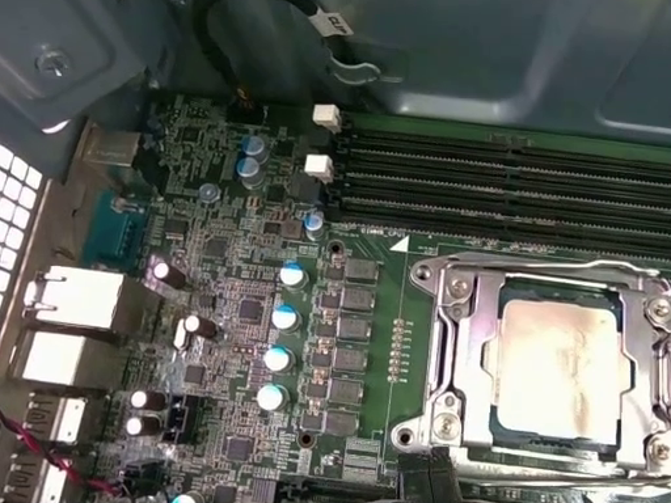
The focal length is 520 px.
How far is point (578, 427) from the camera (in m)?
0.164
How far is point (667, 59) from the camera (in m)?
0.160
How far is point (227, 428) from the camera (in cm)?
17.0
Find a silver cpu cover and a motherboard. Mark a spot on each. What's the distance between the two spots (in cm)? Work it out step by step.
Silver cpu cover: at (551, 389), depth ≈ 16.7 cm
Motherboard: at (330, 292), depth ≈ 18.2 cm
Offset in the image plane ≈ 7.9 cm
Depth offset = 18.2 - 16.7 = 1.5 cm
Straight-line distance = √(offset in the image plane² + depth offset²) = √(7.9² + 1.5²) = 8.0 cm
